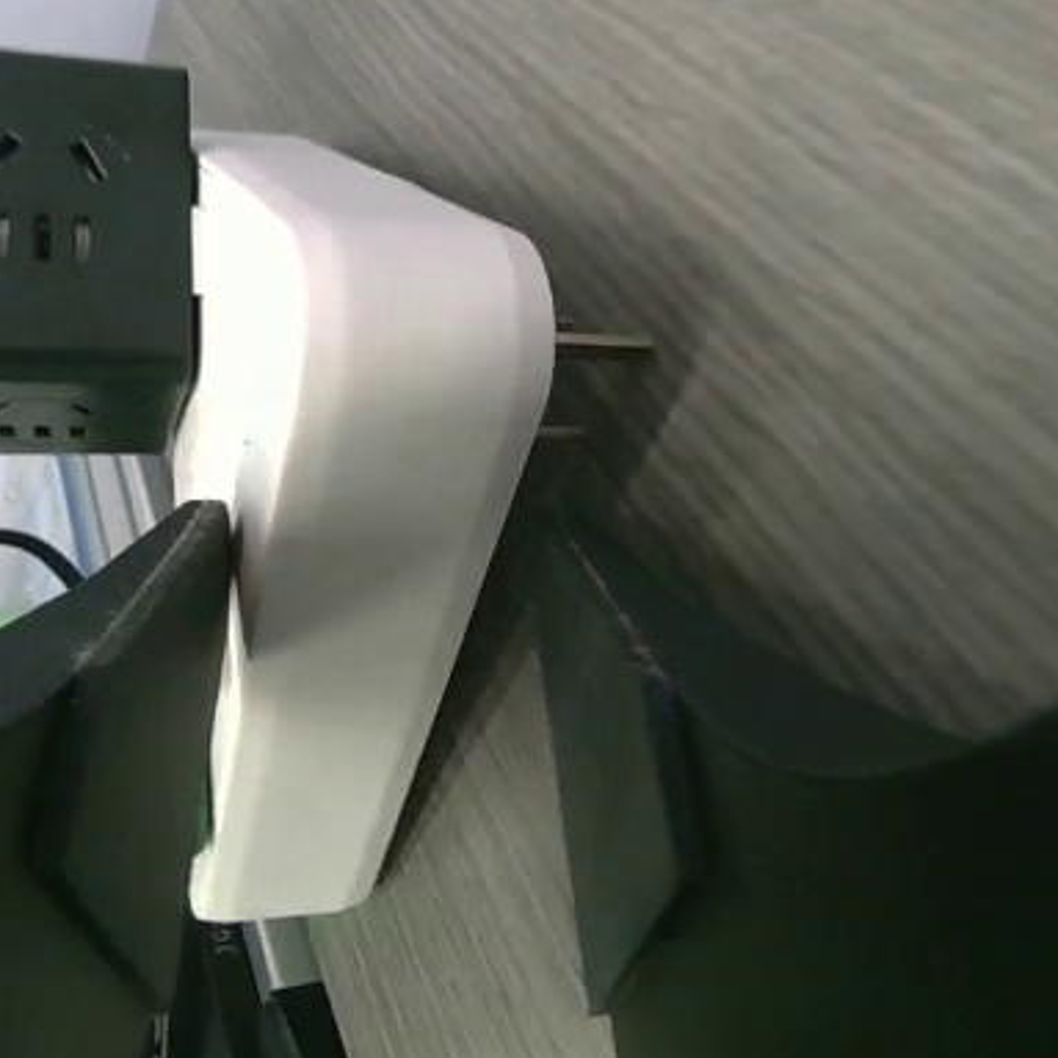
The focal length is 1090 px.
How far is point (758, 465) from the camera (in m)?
0.12
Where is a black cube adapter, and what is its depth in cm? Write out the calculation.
Position in the image: (1, 197)
Endpoints: (0, 53), (0, 451)
Span in pixels = 451 − 53 = 398 px
Physical span ≈ 6.4 cm
Distance = focal length × physical span / span in pixels = 1090 × 6.4 / 398 = 17.5 cm
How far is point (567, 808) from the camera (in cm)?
12.3
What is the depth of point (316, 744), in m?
0.15
